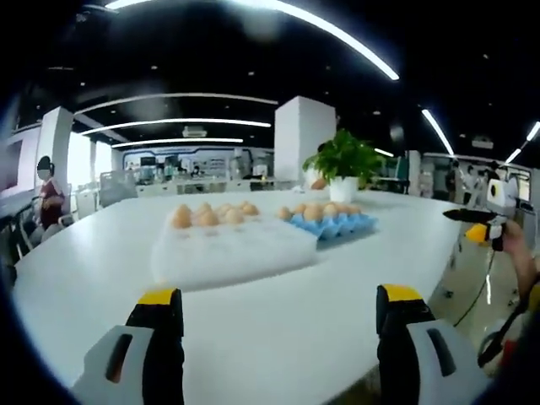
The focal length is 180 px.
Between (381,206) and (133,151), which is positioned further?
(133,151)

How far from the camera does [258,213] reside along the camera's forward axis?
1.374 ft

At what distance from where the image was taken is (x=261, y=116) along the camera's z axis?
4691 millimetres

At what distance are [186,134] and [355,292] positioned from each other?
19.384 feet

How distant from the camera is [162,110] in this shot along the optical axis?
10.869 feet

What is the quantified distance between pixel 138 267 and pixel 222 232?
15.6cm

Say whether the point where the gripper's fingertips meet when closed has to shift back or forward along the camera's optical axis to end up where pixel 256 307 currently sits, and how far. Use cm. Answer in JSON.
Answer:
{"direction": "forward", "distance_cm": 3.7}

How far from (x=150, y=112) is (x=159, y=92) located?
1135 millimetres

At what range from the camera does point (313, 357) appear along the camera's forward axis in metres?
0.099

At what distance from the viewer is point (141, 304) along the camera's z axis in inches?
2.61

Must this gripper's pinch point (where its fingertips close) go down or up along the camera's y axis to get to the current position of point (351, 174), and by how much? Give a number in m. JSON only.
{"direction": "up", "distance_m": 0.199}

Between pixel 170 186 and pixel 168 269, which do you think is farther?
pixel 170 186

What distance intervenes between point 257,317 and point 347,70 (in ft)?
11.543

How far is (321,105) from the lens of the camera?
3435 millimetres

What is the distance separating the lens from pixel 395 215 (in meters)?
0.568

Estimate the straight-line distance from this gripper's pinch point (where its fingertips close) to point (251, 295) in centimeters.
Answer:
7.8

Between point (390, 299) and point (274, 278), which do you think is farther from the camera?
point (274, 278)

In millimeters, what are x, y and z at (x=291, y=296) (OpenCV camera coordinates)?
(17, 100, 180)

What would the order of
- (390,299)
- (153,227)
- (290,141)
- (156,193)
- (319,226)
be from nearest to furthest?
(390,299) < (319,226) < (153,227) < (156,193) < (290,141)

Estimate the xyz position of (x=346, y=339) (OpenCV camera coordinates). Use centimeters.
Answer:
(6.0, 11.4, 11.3)

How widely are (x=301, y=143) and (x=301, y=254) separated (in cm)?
344.9

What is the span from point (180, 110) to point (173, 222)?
4.663m

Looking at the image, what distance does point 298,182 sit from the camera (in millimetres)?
3506

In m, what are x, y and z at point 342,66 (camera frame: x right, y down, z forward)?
(1.125, -2.376, 2.187)

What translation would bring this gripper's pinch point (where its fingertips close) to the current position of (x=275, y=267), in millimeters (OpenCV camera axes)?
(2, 35, 120)

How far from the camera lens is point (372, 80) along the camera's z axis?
7.901 feet

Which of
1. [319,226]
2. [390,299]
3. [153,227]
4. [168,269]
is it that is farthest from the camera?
[153,227]
